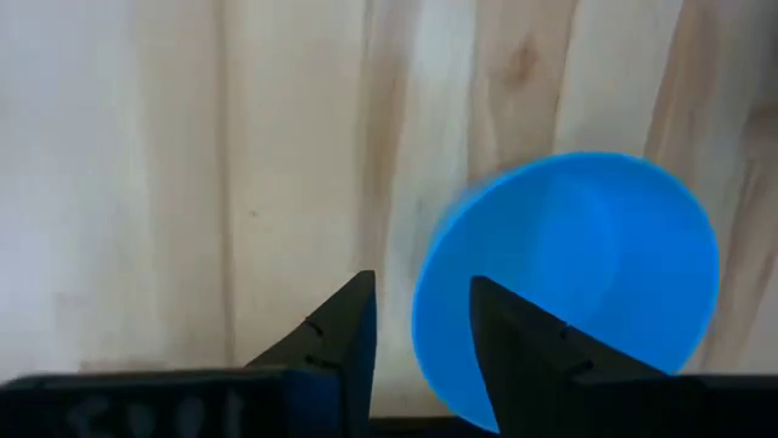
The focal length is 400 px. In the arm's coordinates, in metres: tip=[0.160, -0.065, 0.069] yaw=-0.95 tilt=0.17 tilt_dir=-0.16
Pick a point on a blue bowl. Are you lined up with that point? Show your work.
Blue bowl: pixel (585, 230)
Where the gripper would land: (395, 226)
Offset right in the picture ≈ 0.091 m
Offset up in the picture ≈ -0.005 m
Picture right, in the arm's axes = (cos(yaw), sin(yaw)) = (cos(-0.95), sin(-0.95)) = (0.582, -0.813)
Picture up, in the arm's axes = (-sin(yaw), cos(yaw)) = (0.813, 0.582)
Move = offset right × picture right + offset up × picture up = 0.091 × (0.582, -0.813) + (-0.005) × (0.813, 0.582) = (0.049, -0.077) m
Target = tip + move = (0.160, -0.065) + (0.049, -0.077) = (0.209, -0.142) m
Distance to move = √(0.049² + (-0.077)²) = 0.091 m
Lined up (within 0.02 m)? 0.091 ≥ 0.02, so no
